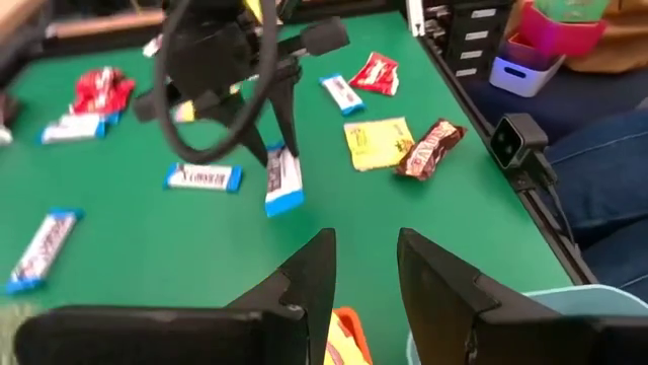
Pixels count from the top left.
The camera depth at the brown candy seen at 417,165 is 344 mm.
The real-world width of the brown candy seen at 417,165 is close to 31 mm.
